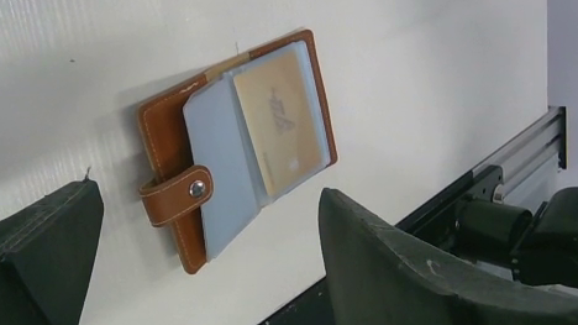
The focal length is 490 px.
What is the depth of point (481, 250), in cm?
47.3
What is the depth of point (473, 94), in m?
0.508
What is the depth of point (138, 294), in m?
0.280
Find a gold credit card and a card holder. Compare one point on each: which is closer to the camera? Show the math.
Gold credit card: at (273, 98), depth ~ 31.6 cm
Card holder: at (180, 188), depth ~ 24.0 cm
Compare the depths: 24.0 < 31.6
Answer: card holder
